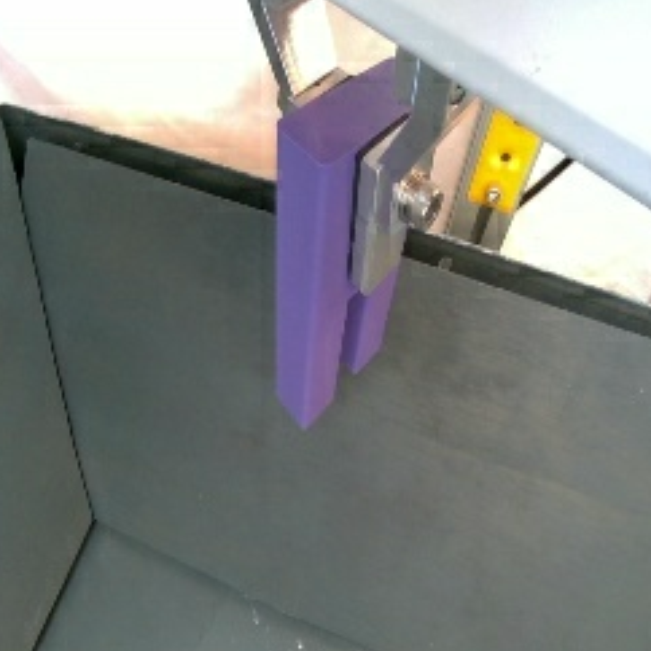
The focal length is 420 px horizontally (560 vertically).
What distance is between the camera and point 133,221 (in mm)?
290

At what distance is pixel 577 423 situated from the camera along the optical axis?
25.7 centimetres

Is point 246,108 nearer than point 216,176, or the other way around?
point 216,176

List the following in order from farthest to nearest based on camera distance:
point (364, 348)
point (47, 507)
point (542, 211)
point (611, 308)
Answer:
1. point (542, 211)
2. point (47, 507)
3. point (611, 308)
4. point (364, 348)

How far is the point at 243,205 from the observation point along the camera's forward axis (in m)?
0.28

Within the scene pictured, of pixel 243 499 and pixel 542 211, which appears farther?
pixel 542 211

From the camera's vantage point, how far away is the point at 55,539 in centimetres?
28.9

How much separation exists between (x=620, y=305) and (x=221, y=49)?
1.040ft

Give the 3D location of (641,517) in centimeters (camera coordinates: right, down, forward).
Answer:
(19.1, 8.7, 25.6)

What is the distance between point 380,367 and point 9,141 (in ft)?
0.99

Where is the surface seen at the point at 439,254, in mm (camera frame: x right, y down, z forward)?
(76, -36, 282)

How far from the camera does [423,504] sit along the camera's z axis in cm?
27.4

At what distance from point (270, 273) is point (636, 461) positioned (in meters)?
0.24

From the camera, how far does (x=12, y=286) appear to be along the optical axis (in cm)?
28.8

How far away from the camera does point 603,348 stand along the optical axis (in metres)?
0.25

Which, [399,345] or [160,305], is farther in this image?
[160,305]

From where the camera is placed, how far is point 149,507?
30.5 centimetres

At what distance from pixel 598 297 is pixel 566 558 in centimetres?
12.3

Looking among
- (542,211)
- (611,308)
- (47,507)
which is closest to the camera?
(611,308)

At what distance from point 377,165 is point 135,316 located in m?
0.23

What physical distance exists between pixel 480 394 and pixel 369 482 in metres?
0.08

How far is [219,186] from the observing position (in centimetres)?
29.3

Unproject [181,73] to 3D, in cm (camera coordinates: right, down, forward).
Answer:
(-12.0, -15.7, 34.5)
